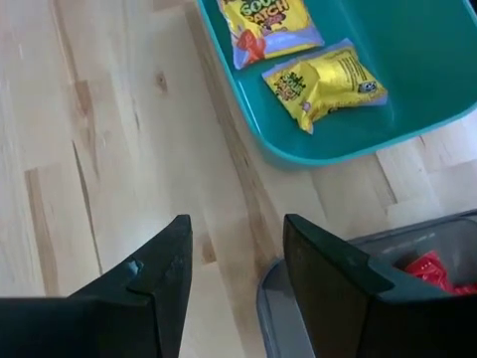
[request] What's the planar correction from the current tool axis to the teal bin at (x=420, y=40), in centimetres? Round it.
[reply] You'd move 13 centimetres right and 7 centimetres up.
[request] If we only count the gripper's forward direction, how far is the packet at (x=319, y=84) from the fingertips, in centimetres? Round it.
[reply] Something like 15 centimetres.
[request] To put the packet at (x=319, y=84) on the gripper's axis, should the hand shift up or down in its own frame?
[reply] The gripper should go up.
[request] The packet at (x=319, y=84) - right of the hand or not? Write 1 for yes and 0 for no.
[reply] 1
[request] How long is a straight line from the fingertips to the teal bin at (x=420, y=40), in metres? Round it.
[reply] roughly 0.21 metres
